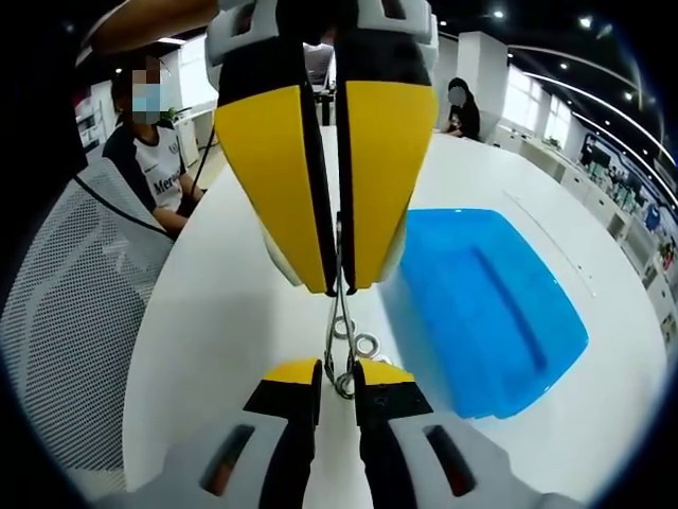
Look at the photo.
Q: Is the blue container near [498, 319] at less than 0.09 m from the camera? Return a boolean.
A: False
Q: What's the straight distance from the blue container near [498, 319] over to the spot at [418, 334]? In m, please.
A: 0.081 m.
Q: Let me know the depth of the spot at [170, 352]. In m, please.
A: 0.130 m.
